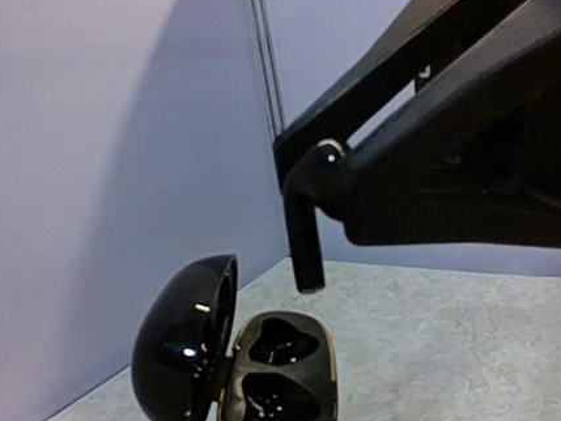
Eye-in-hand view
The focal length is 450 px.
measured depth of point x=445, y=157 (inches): 3.1
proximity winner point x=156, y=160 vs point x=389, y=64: point x=389, y=64
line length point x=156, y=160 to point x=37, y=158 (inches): 8.9
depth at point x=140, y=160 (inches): 28.5
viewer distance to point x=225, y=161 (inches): 35.4
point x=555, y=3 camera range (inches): 3.1
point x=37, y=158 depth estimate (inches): 22.3
